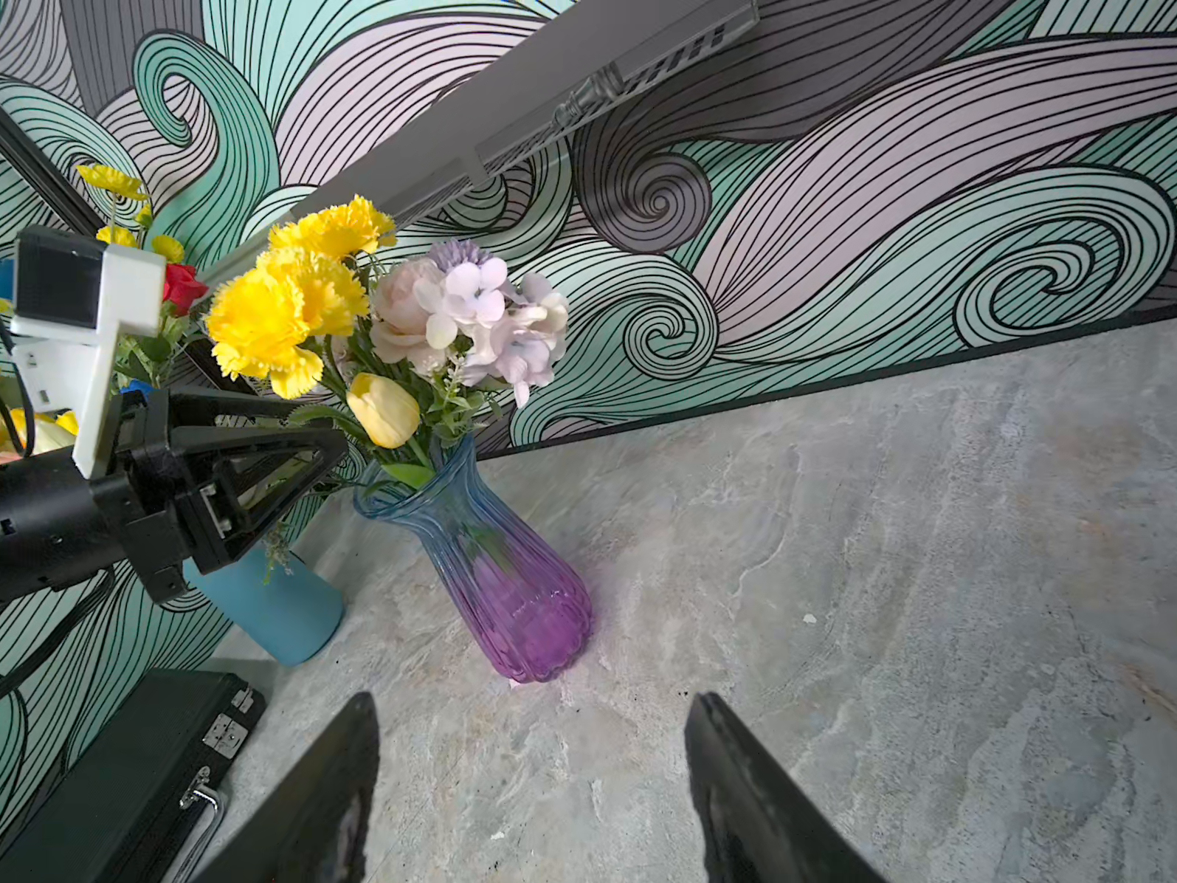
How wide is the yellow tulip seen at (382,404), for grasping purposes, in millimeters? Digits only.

29

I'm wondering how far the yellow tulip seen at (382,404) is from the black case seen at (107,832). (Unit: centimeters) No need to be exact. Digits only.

53

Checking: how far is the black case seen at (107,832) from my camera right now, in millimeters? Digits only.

471

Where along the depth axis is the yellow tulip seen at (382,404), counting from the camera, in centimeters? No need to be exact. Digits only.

27

